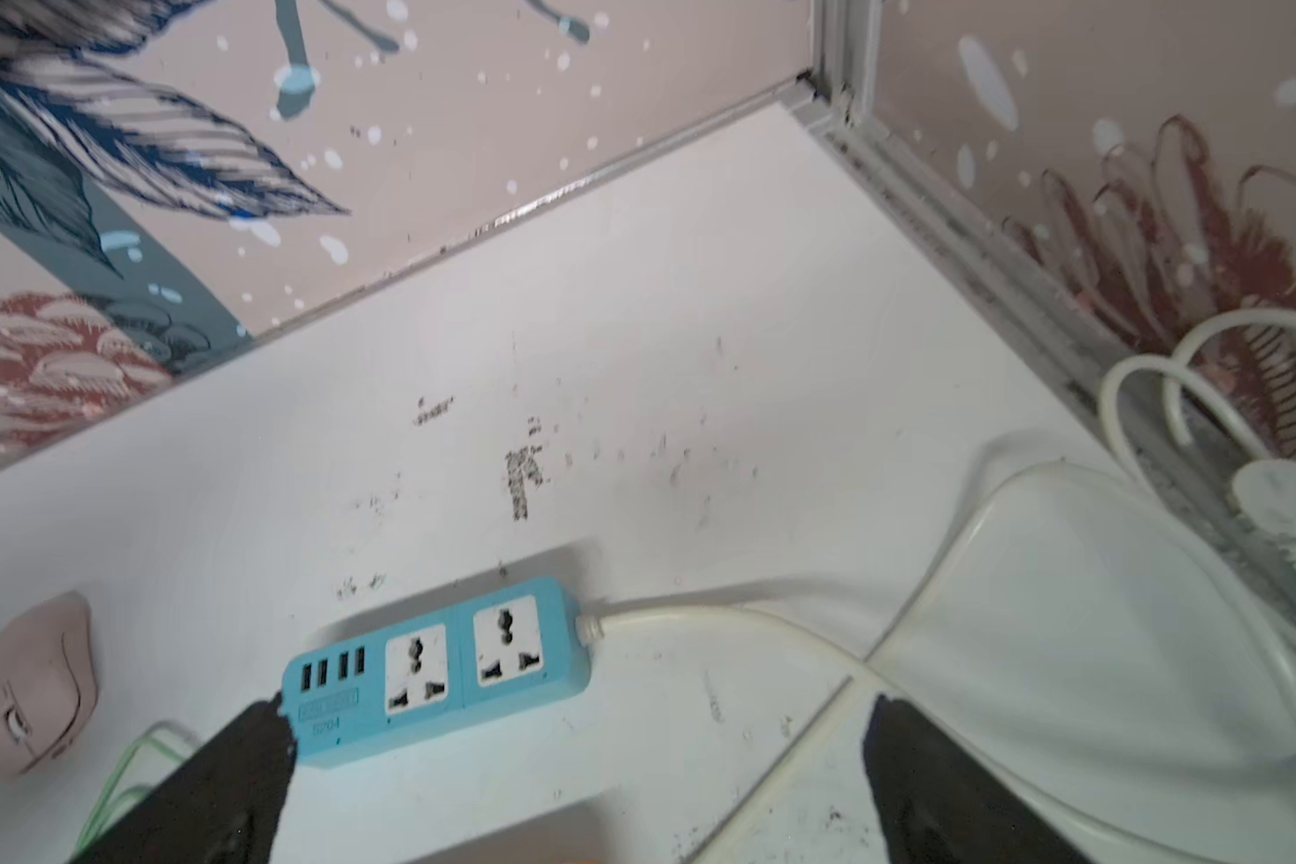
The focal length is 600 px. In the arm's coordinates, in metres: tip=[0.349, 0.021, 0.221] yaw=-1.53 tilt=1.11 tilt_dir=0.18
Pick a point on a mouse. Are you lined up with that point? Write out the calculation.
Mouse: pixel (33, 695)
Spot straight below the gripper: (712, 815)
Gap right in the picture ≈ -0.398 m
Gap up in the picture ≈ 0.057 m
Picture right, in the arm's axes = (cos(yaw), sin(yaw)) = (cos(-1.53), sin(-1.53)) = (0.041, -0.999)
Picture up, in the arm's axes = (-sin(yaw), cos(yaw)) = (0.999, 0.041)
Move = gap right × picture right + gap up × picture up = -0.398 × (0.041, -0.999) + 0.057 × (0.999, 0.041) = (0.041, 0.400) m
New position = tip + move = (0.349, 0.021) + (0.041, 0.400) = (0.390, 0.421) m
Distance to move = √(0.041² + 0.400²) = 0.402 m
Lined up (within 0.02 m)? 0.402 ≥ 0.02, so no
